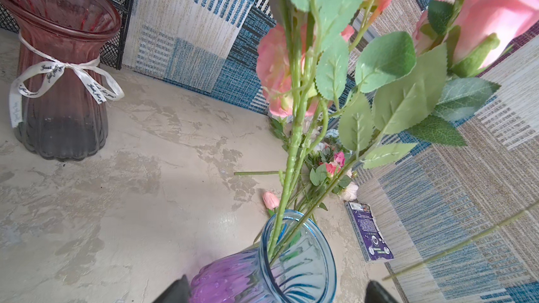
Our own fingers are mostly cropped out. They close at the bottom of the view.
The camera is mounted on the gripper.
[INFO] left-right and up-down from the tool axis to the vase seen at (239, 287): Left by 4.2 centimeters; down by 13.5 centimeters
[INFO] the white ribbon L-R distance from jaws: Left by 23.7 centimeters
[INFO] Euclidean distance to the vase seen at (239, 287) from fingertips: 17.5 centimeters
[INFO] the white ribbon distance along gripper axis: 19.4 centimeters
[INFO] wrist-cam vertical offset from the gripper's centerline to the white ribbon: Up by 7.8 centimeters
